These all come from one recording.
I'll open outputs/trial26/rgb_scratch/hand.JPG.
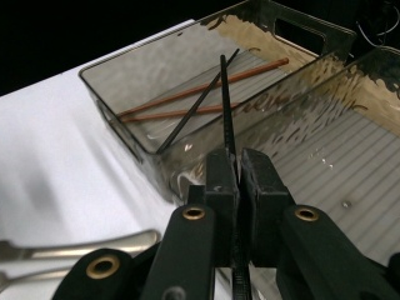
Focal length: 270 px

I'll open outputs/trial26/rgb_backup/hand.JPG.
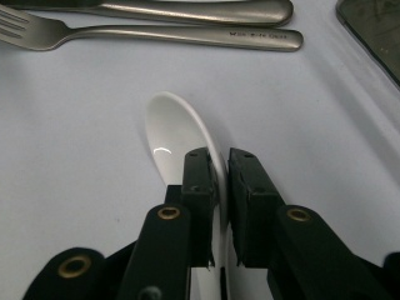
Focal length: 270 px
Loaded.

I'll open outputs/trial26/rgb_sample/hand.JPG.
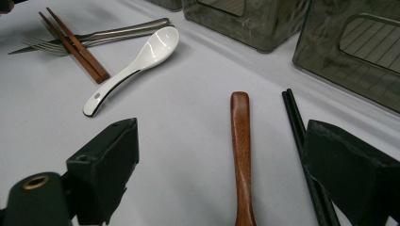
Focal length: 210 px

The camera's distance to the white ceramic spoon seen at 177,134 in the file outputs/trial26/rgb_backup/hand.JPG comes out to 11 centimetres.
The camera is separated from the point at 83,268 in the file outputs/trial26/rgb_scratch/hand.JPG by 6 centimetres.
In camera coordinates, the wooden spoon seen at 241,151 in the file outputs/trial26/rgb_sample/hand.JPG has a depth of 14 centimetres.
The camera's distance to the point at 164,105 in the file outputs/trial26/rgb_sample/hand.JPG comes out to 19 centimetres.
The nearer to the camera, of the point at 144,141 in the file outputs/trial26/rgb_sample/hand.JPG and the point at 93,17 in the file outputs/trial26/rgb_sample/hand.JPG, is the point at 144,141 in the file outputs/trial26/rgb_sample/hand.JPG.
